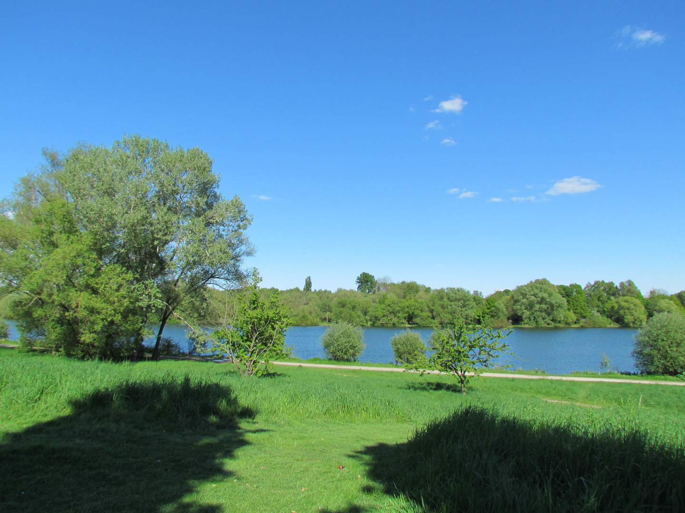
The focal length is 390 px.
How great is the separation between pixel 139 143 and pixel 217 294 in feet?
41.7

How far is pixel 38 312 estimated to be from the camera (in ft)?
72.3

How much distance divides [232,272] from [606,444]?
87.5 ft

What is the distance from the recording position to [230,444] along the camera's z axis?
732 centimetres

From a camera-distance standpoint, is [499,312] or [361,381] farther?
[499,312]

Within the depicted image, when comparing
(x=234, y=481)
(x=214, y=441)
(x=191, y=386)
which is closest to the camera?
(x=234, y=481)

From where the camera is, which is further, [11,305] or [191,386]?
[11,305]

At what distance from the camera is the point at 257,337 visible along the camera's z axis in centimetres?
1897

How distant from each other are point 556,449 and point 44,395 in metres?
9.52

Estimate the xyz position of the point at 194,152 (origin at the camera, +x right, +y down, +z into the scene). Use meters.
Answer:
(-10.83, -7.63, 28.34)

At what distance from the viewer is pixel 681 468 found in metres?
3.96

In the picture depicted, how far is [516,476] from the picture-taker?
173 inches

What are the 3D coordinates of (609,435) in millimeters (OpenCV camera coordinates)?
(3438, 2312, 4992)

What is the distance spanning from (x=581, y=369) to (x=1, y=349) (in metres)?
48.4

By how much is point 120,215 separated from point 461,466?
1009 inches

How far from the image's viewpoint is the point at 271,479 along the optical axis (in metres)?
5.61

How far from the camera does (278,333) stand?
19234 mm

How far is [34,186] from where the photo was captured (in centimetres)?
3039

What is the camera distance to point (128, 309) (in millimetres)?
24453

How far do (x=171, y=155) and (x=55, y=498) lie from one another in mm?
26677

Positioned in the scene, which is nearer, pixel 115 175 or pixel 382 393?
pixel 382 393

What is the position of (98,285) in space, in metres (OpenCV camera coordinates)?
(-14.22, 1.68, 22.58)

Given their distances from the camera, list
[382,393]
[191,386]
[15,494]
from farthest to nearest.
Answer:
[382,393]
[191,386]
[15,494]
